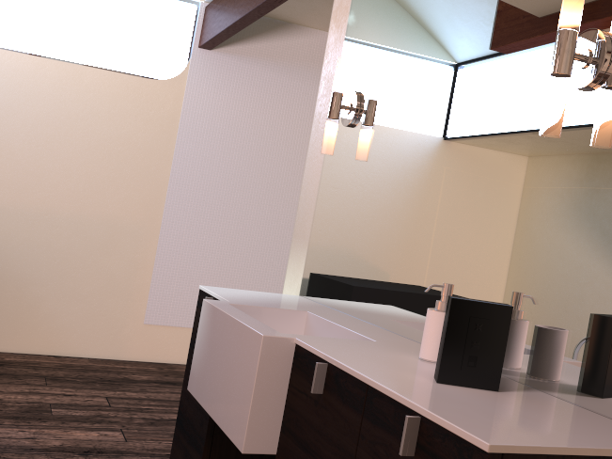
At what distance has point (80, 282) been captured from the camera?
5.67 m

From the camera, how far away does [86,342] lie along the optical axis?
5713 mm

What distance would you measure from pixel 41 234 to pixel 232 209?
128cm

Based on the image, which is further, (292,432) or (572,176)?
(292,432)

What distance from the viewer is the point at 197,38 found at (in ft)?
19.1

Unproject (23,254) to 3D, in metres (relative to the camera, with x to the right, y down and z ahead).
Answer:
(-1.83, 0.16, 5.54)

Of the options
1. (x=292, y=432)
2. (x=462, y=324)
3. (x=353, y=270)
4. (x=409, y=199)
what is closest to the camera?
(x=462, y=324)

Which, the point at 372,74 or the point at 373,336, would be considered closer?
the point at 373,336

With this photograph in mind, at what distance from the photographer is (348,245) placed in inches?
104

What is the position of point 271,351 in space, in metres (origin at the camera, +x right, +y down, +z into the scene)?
(-0.08, 0.27, 1.87)

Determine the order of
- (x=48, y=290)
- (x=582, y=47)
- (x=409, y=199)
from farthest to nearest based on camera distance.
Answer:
1. (x=48, y=290)
2. (x=409, y=199)
3. (x=582, y=47)

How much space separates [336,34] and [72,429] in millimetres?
2225

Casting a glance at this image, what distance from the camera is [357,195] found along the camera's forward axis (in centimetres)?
263

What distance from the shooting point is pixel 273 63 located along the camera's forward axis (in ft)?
19.7

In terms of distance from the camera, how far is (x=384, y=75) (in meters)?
2.60

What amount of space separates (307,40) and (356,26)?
3.26 m

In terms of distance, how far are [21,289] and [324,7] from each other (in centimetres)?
270

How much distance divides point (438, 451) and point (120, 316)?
4.76 metres

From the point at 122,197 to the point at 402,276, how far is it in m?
3.80

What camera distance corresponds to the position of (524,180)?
1.77m

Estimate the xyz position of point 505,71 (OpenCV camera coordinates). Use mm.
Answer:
(466, -369, 1924)

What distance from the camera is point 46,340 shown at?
222 inches

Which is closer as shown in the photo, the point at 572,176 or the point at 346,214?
the point at 572,176
